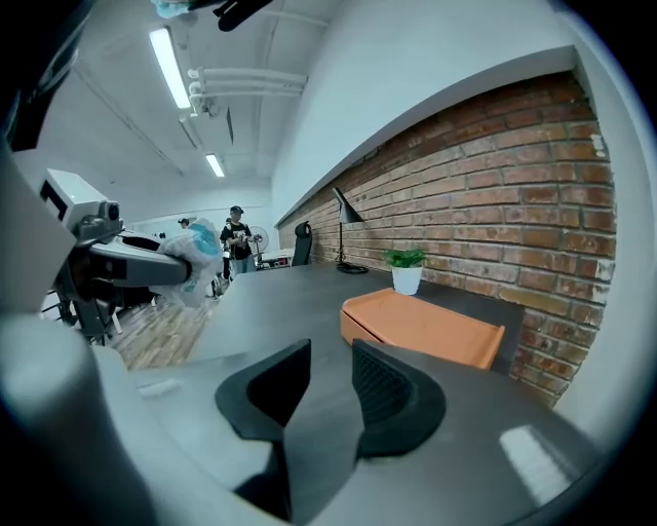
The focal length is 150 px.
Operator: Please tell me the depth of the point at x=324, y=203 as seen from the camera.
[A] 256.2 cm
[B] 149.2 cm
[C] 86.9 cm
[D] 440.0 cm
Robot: B
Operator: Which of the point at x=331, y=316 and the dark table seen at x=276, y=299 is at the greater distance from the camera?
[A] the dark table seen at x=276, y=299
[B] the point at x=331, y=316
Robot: A
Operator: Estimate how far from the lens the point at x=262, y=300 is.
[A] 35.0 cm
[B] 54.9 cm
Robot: B
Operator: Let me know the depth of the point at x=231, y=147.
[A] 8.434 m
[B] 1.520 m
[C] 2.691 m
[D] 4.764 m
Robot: C
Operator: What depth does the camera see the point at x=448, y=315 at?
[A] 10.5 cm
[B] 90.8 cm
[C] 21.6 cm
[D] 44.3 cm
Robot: C
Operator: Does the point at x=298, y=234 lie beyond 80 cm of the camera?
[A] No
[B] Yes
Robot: B
